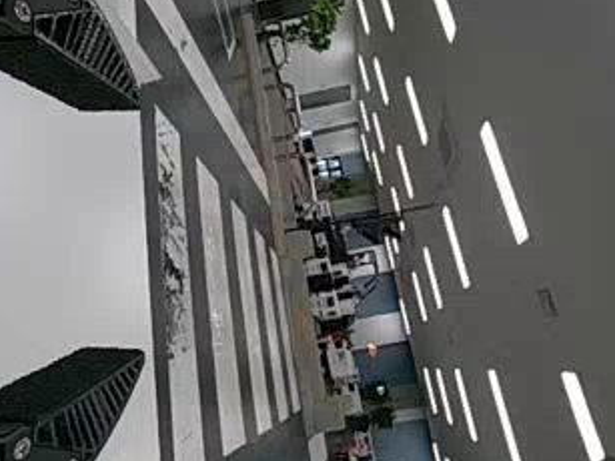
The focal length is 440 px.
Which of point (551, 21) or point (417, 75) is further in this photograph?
point (417, 75)

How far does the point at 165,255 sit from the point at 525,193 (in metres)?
3.140

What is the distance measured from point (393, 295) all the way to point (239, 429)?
10962 mm

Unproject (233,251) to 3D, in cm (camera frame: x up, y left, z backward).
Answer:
(-19.9, 71.0, -414.6)

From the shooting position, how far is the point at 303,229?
7.393 m

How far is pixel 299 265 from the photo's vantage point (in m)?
7.934

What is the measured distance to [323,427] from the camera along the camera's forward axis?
6.132m

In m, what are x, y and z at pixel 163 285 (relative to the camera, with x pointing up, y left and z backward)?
(-0.310, 0.815, -2.442)

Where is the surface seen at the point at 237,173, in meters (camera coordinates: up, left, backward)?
(0.655, 0.806, -4.966)

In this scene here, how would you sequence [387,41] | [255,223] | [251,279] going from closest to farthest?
1. [251,279]
2. [255,223]
3. [387,41]

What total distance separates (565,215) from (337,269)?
7.139 metres

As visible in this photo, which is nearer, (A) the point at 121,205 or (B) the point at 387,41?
(A) the point at 121,205

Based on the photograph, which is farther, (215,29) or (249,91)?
(249,91)

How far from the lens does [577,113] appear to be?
2.874 meters

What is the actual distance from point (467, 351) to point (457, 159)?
339.0 cm

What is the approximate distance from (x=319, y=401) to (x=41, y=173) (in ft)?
22.855

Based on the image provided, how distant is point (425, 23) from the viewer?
19.804 feet

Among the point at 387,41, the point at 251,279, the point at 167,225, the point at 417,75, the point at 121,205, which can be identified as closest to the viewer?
the point at 121,205

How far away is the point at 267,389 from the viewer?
14.520 feet

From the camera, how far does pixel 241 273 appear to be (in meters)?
4.280

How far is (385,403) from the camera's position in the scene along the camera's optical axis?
13291 millimetres

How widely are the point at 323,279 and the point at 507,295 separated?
512.2 centimetres

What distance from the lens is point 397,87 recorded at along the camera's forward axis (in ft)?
28.172
